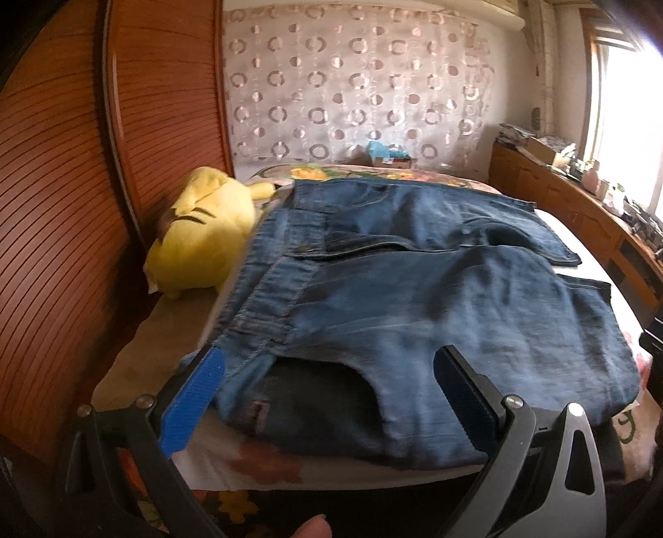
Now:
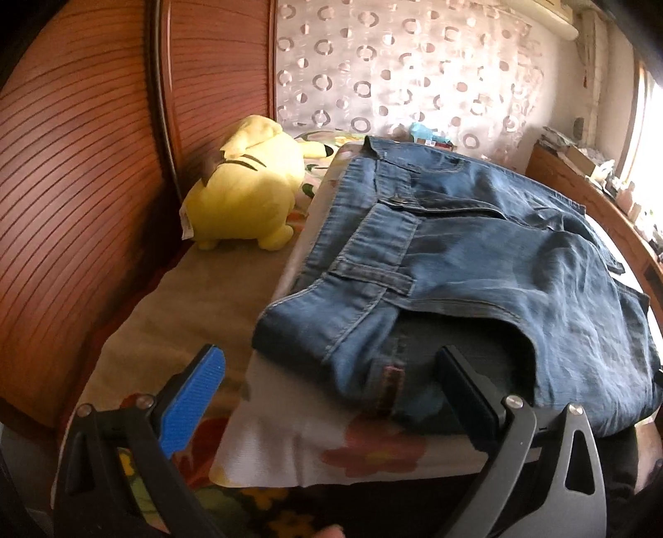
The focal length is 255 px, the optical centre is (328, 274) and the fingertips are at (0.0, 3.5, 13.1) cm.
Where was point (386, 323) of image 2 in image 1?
[262, 367]
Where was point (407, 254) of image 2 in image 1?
[295, 304]
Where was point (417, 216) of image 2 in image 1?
[317, 263]
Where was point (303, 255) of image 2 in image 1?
[217, 313]
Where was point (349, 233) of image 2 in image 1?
[251, 291]
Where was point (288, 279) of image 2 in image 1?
[206, 334]
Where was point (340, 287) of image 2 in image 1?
[236, 340]
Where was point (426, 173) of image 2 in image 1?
[342, 211]
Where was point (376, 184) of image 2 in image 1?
[287, 236]
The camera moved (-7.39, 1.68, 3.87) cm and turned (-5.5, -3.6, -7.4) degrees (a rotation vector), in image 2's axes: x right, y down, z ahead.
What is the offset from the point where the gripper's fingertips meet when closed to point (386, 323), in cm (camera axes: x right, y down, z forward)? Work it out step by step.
In image 1: (262, 367)
Lens distortion: small
Corrected for the turn = (262, 367) rotated by (5.5, 3.6, 7.4) degrees = (271, 331)
Disparity in x = 271 - 386 = -115 px
Pixels from centre = 271 - 328 = -57 px
Depth = (focal length * move right - pixels from centre * move ahead) / disparity = (255 * (-7.39) - (-57) * 3.87) / (-115) = (-1884.45 - (-220.59)) / (-115) = -1663.86 / (-115) = 14.5 cm
Right of the camera = (x - centre x) * depth / focal length = (386 - 328) * 14.5 / 255 = 3.3 cm
Down from the camera = (y - centre y) * depth / focal length = (323 - 274) * 14.5 / 255 = 2.8 cm
From the fingertips = (right, down, depth) - fingertips = (3.3, 2.8, 14.5) - (0.0, 3.5, 13.1) = (3.3, -0.7, 1.4) cm
Would the fingertips close on that exact spot? maybe
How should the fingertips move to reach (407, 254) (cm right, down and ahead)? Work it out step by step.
In image 1: (295, 304)
Lens distortion: small
Corrected for the turn = (295, 304) rotated by (5.5, 3.6, 7.4) degrees = (309, 276)
Disparity in x = 309 - 407 = -98 px
Pixels from centre = 309 - 328 = -19 px
Depth = (focal length * move right - pixels from centre * move ahead) / disparity = (255 * (-7.39) - (-19) * 3.87) / (-98) = (-1884.45 - (-73.53)) / (-98) = -1810.92 / (-98) = 18.5 cm
Right of the camera: about 5.9 cm
Down from the camera: about -1.5 cm
From the fingertips = (right, down, depth) - fingertips = (5.9, -1.5, 18.5) - (0.0, 3.5, 13.1) = (5.9, -5.0, 5.4) cm
Would the fingertips close on that exact spot? no
